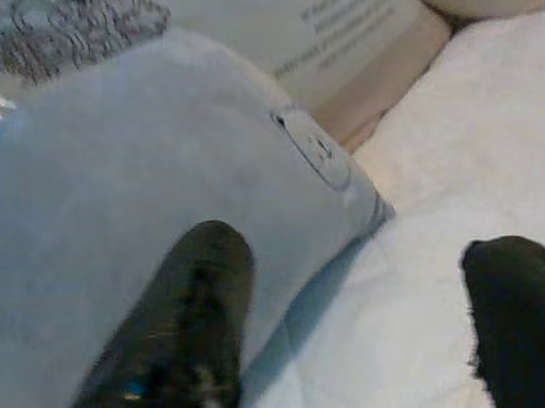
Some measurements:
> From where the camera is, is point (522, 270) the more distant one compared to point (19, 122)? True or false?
False
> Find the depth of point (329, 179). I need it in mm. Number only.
383
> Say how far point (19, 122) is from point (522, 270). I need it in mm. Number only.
268
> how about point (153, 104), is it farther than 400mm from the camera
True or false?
False
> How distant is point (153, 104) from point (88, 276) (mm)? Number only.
116
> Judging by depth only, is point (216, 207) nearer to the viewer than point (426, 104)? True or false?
True
